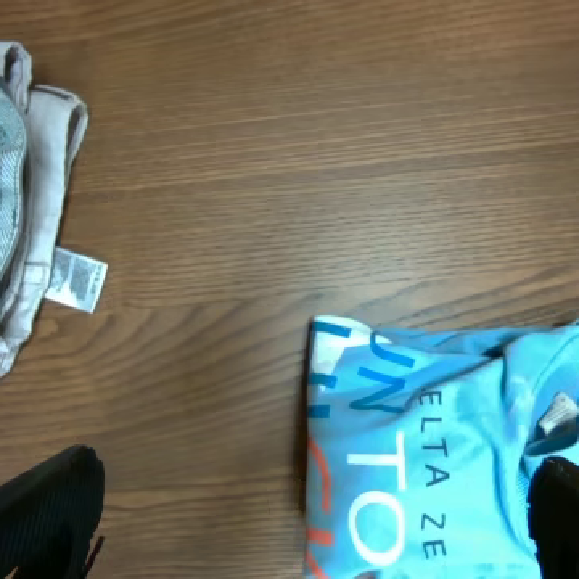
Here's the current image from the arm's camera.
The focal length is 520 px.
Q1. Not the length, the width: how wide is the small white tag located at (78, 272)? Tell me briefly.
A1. To grasp the small white tag located at (78, 272), the gripper must open about 0.036 m.

